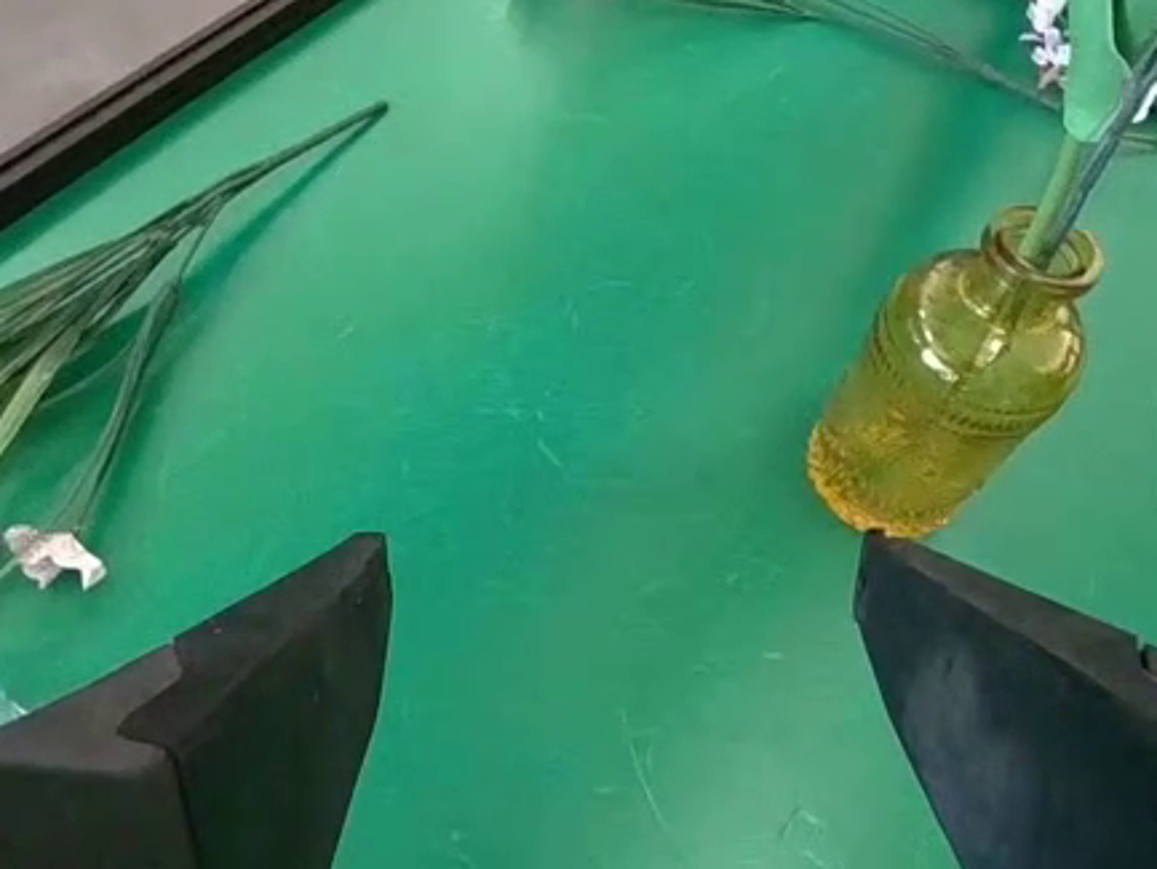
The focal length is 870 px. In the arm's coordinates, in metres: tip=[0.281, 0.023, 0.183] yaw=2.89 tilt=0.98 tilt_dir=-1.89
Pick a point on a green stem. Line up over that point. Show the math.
Green stem: pixel (1070, 156)
Going straight down, the gripper lands at: (523, 844)
Gap right in the image ≈ 0.119 m
Gap up in the image ≈ 0.128 m
Image right, in the arm's axes = (cos(yaw), sin(yaw)) = (cos(2.89), sin(2.89)) = (-0.969, 0.249)
Image up, in the arm's axes = (-sin(yaw), cos(yaw)) = (-0.249, -0.969)
Move = gap right · image right + gap up · image up = 0.119 · (-0.969, 0.249) + 0.128 · (-0.249, -0.969) = (-0.147, -0.094) m
Target = tip + move = (0.281, 0.023) + (-0.147, -0.094) = (0.134, -0.071) m
Length of the move = √((-0.147)² + (-0.094)²) = 0.174 m
Already lined up (within 0.02 m)? 0.174 ≥ 0.02, so no
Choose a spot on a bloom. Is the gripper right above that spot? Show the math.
Bloom: pixel (49, 549)
Going straight down, the gripper lands at: (523, 844)
Gap right in the image ≈ -0.161 m
Gap up in the image ≈ 0.085 m
Image right, in the arm's axes = (cos(yaw), sin(yaw)) = (cos(2.89), sin(2.89)) = (-0.969, 0.249)
Image up, in the arm's axes = (-sin(yaw), cos(yaw)) = (-0.249, -0.969)
Move = gap right · image right + gap up · image up = -0.161 · (-0.969, 0.249) + 0.085 · (-0.249, -0.969) = (0.135, -0.122) m
Target = tip + move = (0.281, 0.023) + (0.135, -0.122) = (0.416, -0.099) m
Length of the move = √(0.135² + (-0.122)²) = 0.182 m
Lined up (within 0.02 m)? 0.182 ≥ 0.02, so no
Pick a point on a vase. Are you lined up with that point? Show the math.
Vase: pixel (963, 375)
Going straight down, the gripper lands at: (523, 844)
Gap right in the image ≈ 0.123 m
Gap up in the image ≈ 0.115 m
Image right, in the arm's axes = (cos(yaw), sin(yaw)) = (cos(2.89), sin(2.89)) = (-0.969, 0.249)
Image up, in the arm's axes = (-sin(yaw), cos(yaw)) = (-0.249, -0.969)
Move = gap right · image right + gap up · image up = 0.123 · (-0.969, 0.249) + 0.115 · (-0.249, -0.969) = (-0.148, -0.081) m
Target = tip + move = (0.281, 0.023) + (-0.148, -0.081) = (0.133, -0.058) m
Length of the move = √((-0.148)² + (-0.081)²) = 0.169 m
Lined up (within 0.02 m)? 0.169 ≥ 0.02, so no
